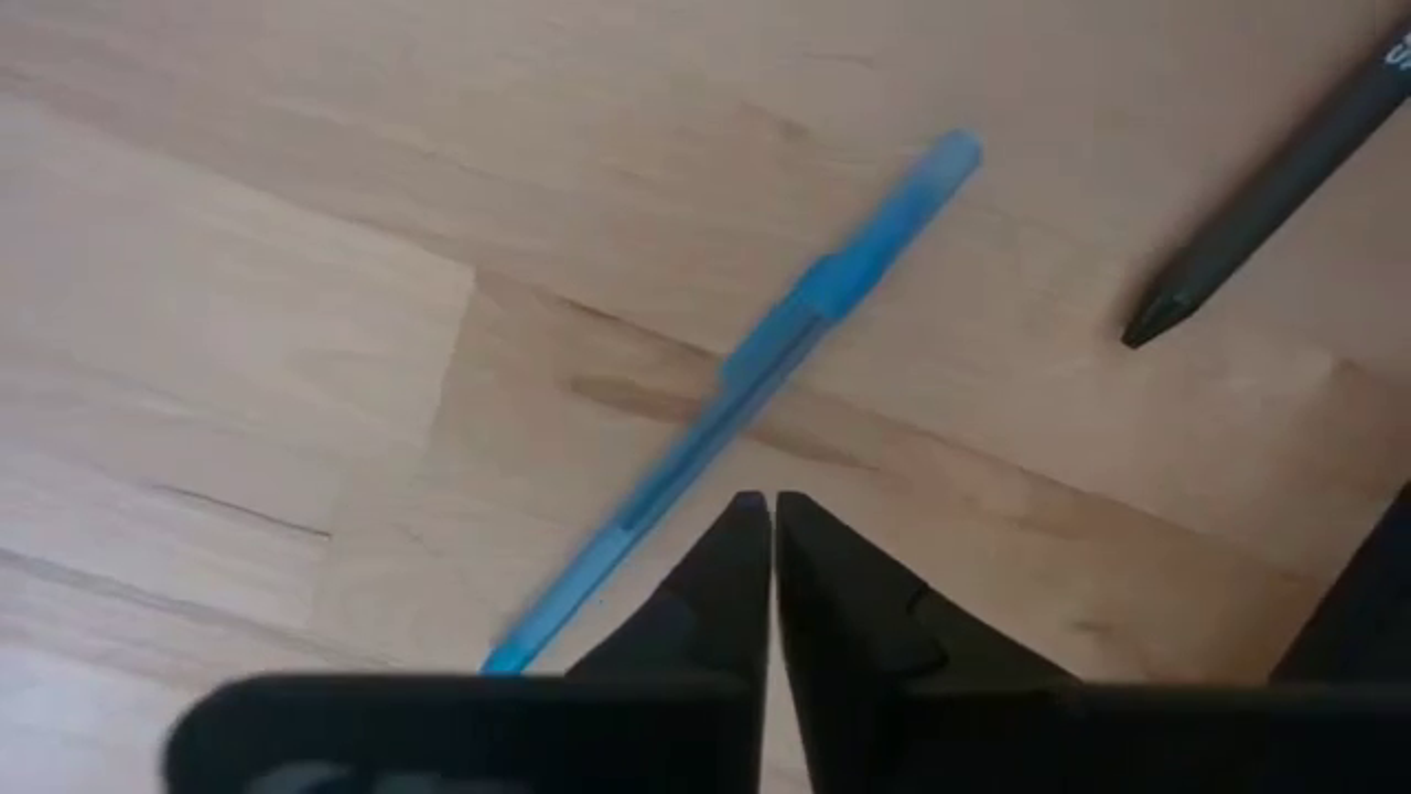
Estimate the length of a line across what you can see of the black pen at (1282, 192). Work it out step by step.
Physical size ~ 1.0 cm
Edges: (1258, 168), (1297, 207)
Size in the image = sqrt((1297 - 1258)**2 + (207 - 168)**2) = 55 px
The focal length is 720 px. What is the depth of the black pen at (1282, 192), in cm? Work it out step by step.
Depth = focal length * physical size / size in the image = 720 * 1.0 / 55 = 13.1 cm
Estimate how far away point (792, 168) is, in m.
0.133
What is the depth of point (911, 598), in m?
0.068
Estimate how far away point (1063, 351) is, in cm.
14.5
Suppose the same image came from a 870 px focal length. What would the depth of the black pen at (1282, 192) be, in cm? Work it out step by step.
Depth = focal length * physical size / size in the image = 870 * 1.0 / 55 = 15.8 cm
